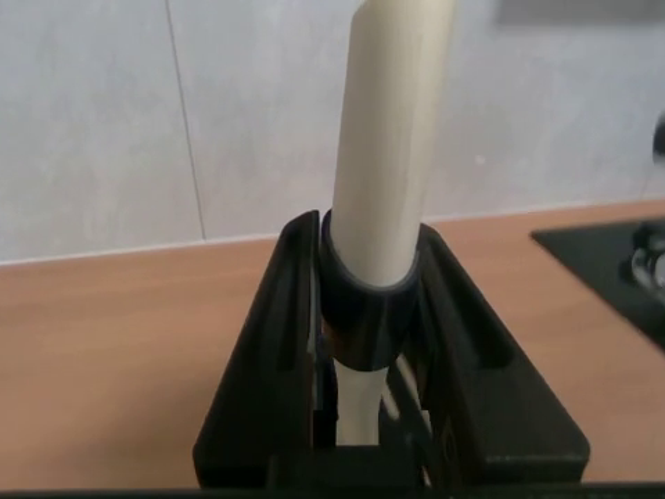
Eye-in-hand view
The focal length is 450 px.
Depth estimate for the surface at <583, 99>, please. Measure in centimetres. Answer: 79.0 cm
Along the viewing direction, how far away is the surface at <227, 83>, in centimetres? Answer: 62.7 cm
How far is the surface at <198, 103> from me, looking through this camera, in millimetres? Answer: 630 mm
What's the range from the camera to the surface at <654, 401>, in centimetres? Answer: 47.8 cm
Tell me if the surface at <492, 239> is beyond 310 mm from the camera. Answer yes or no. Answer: Yes
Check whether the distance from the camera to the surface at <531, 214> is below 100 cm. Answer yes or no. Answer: Yes
